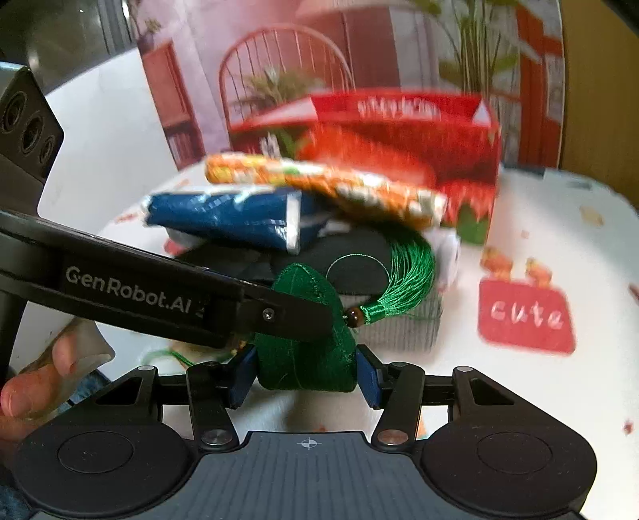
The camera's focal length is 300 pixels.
Q1. Ranking the spot at pixel x=547, y=187 and the spot at pixel x=121, y=445 by distance from the camera, which comes out farther?
A1. The spot at pixel x=547, y=187

Q2. Give me the range from the camera to the spot at pixel x=262, y=233. Use centimeters.
A2. 19.0 cm

Q3. Estimate, in the real 3D scene, the distance from the spot at pixel x=350, y=442 to the spot at pixel x=547, y=187. Use centimeters.
A3. 52.3 cm

Q4. which one is more distant the spot at pixel x=154, y=206 or the spot at pixel x=350, y=442
A4. The spot at pixel x=154, y=206

Q5. In this image, is the spot at pixel x=308, y=225 over 30 cm away from the camera? Yes or no?
A5. No

Q6. please estimate depth for the spot at pixel x=435, y=245
Use centimeters.
A6. 21.7 cm

Q7. Distance between the spot at pixel x=121, y=445 and the spot at pixel x=435, y=245 please
Use centimeters.
A7. 22.8 cm

